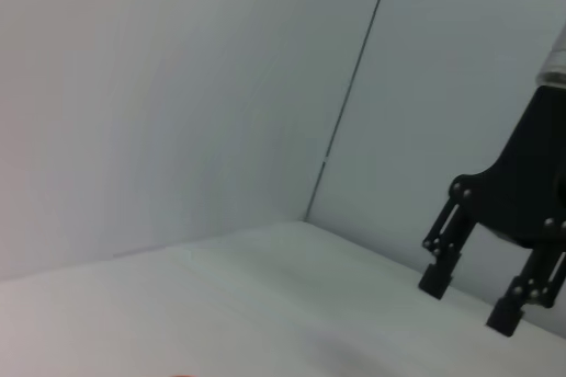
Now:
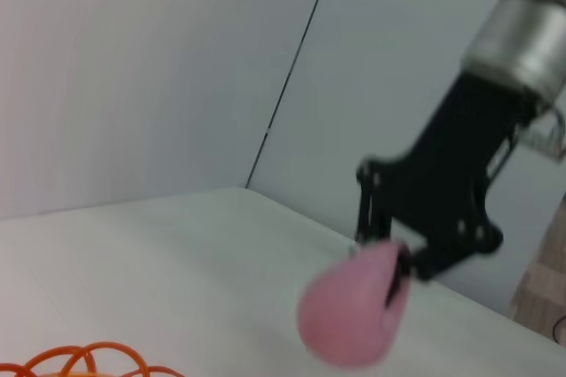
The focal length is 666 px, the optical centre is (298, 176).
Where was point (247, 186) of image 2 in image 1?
[306, 220]
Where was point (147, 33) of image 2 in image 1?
[208, 79]
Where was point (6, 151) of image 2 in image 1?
[84, 196]
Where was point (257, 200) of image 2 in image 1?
[316, 230]
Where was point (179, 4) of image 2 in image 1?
[237, 50]
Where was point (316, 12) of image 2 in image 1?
[368, 45]
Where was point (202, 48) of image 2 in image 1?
[259, 89]
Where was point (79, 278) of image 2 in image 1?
[153, 314]
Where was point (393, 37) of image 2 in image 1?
[444, 66]
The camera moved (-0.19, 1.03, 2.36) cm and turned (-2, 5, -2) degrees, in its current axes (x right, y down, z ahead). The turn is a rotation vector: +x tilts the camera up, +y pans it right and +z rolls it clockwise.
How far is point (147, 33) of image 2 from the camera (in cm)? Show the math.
In image 1: (208, 79)
Lens distortion: small
Corrected for the turn = (208, 79) rotated by (2, -5, 2) degrees = (151, 49)
Parallax in y = 49 - 33 = 16 px
Pixels from centre = 49 - 176 = -127 px
Depth = (focal length × move down - pixels from centre × move ahead) / parallax = (666 × 1.03 - (-127) × 2.36) / 16 = (685.98 - (-299.72)) / 16 = 985.7 / 16 = 61.6 cm
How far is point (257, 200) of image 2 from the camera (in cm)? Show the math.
In image 1: (316, 230)
Lens distortion: small
Corrected for the turn = (316, 230) rotated by (2, -5, 2) degrees = (256, 206)
Parallax in y = 206 - 200 = 6 px, too small to triangulate
Depth by eye ≈ 89.6 cm
